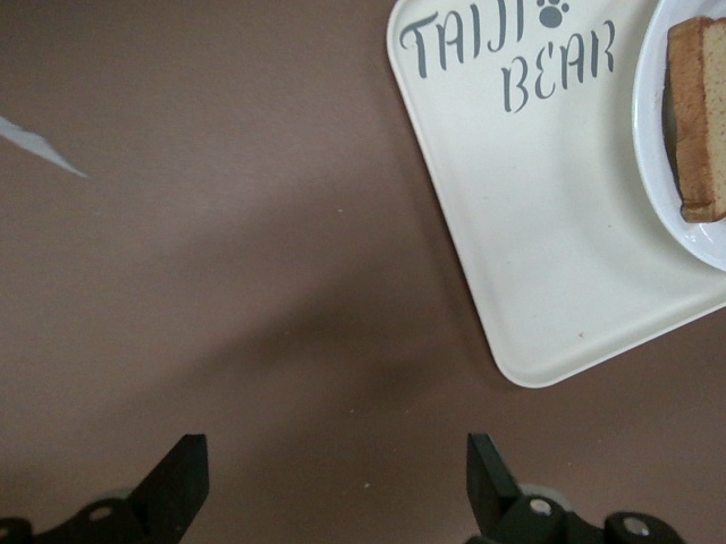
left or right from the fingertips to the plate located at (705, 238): right
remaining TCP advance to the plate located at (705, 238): 4.9 inches
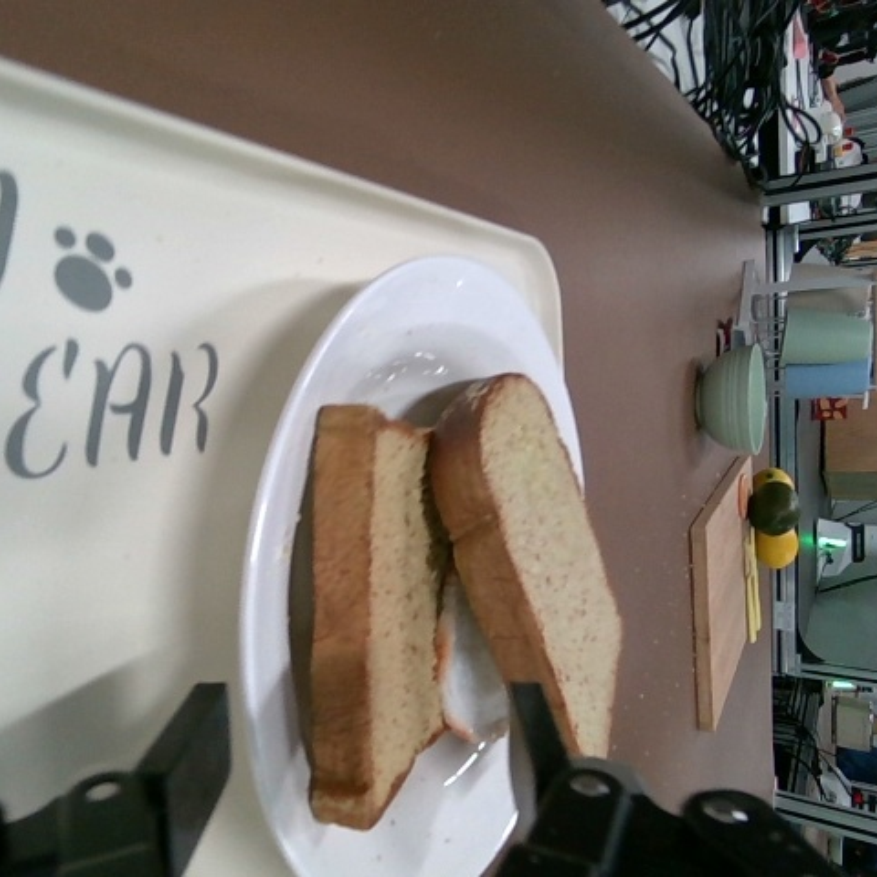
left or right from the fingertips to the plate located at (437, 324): right
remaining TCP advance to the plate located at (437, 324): 3.4 inches
